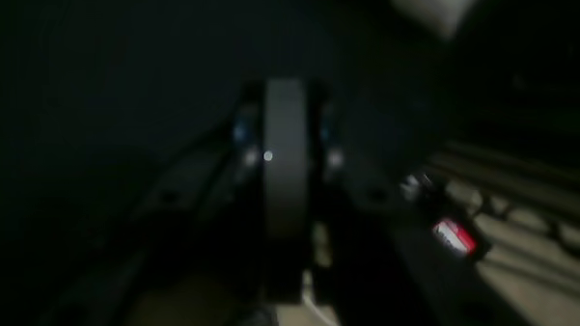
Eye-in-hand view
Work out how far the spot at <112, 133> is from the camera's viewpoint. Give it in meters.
0.175 metres

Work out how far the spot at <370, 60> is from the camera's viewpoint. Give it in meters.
0.192 metres

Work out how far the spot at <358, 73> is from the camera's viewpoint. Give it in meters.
0.192 metres

